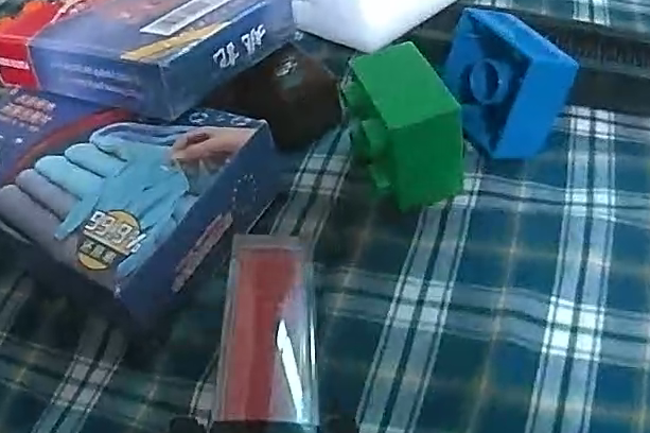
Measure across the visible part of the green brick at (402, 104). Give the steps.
Actual size: about 4.4 cm
Endpoints: (392, 46), (421, 209)
Size in pixels = sqrt((421 - 392)^2 + (209 - 46)^2) = 166 px
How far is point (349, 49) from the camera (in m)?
0.219
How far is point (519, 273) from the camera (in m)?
0.151
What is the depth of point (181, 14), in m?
0.181
